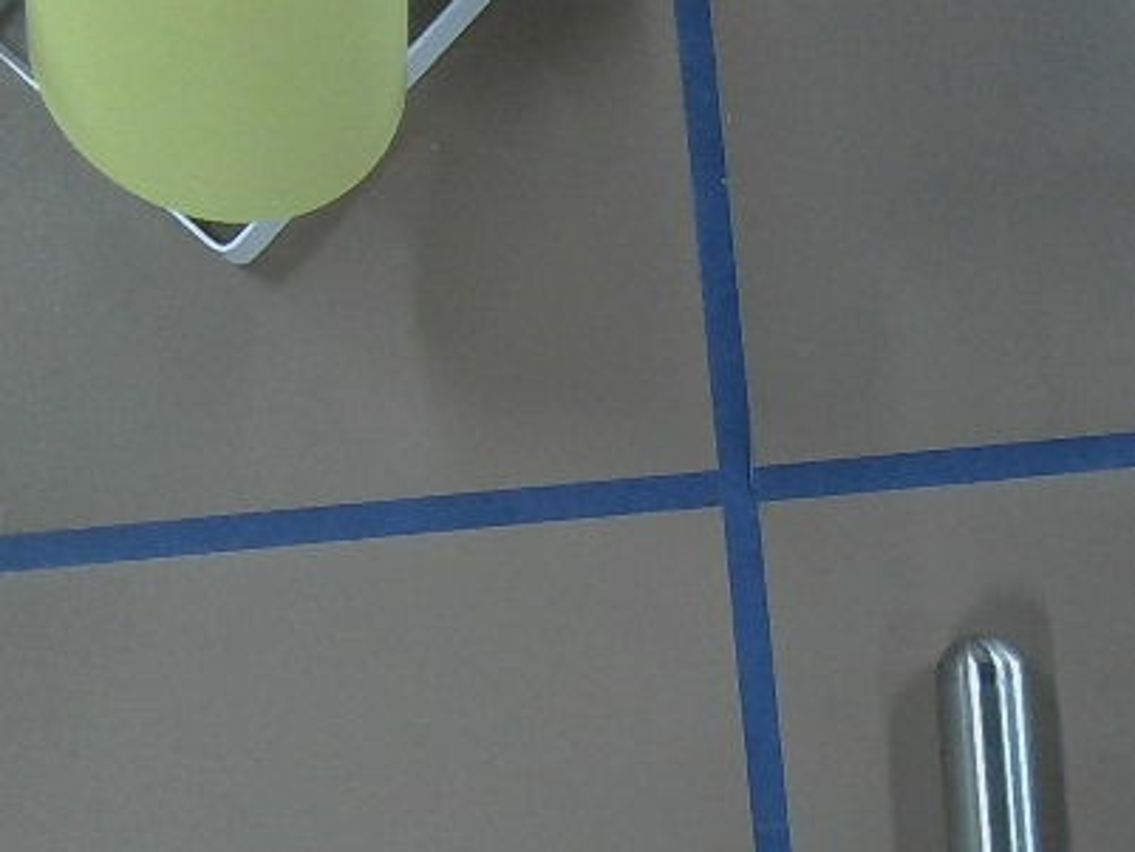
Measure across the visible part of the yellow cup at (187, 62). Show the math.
Real size ≈ 7.0 cm
Edges: (32, 62), (403, 62)
Size in pixels = 403 - 32 = 371 px
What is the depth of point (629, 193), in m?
0.36
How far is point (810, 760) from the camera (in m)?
0.36
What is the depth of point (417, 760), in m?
0.36
